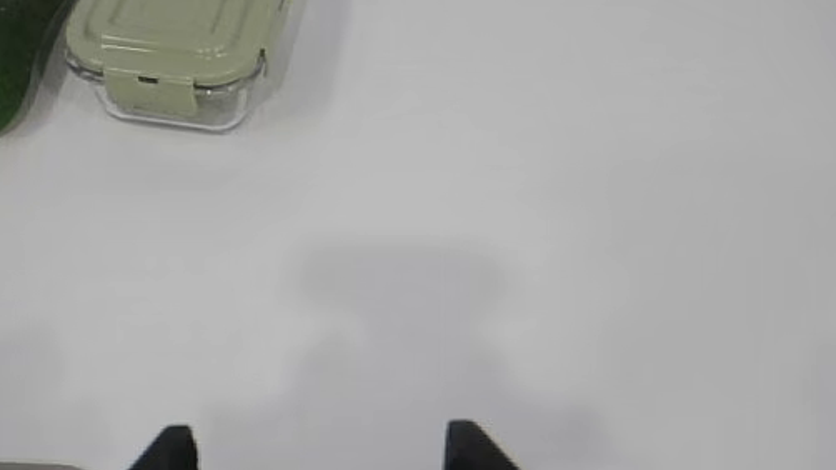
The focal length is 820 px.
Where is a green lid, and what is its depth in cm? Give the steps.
Location: (177, 14)
Endpoints: (69, 26), (280, 26)
Size in the image = 280 - 69 = 211 px
Physical size ~ 10.7 cm
Depth = focal length * physical size / size in the image = 820 * 10.7 / 211 = 41.6 cm
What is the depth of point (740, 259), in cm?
41.5
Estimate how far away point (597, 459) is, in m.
0.36
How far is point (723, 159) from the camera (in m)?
0.45
